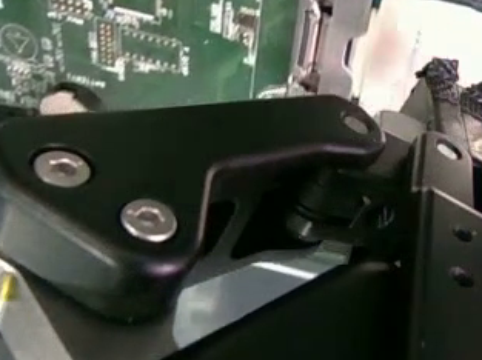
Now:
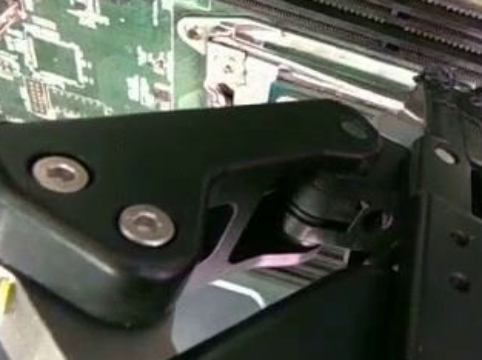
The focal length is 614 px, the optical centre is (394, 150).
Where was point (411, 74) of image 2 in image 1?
out of view
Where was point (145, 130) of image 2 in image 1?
on the gripper
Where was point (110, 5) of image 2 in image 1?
out of view
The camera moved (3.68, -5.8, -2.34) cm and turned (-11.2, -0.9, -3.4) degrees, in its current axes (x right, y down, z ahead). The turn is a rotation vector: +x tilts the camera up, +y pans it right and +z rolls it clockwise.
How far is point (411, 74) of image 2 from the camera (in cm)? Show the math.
Same point in image 1: out of view, so can't triangulate
Depth ≈ 16.8 cm
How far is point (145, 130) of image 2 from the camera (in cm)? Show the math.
Same point in image 1: it moves with the camera, so can't triangulate
Depth ≈ 8.6 cm
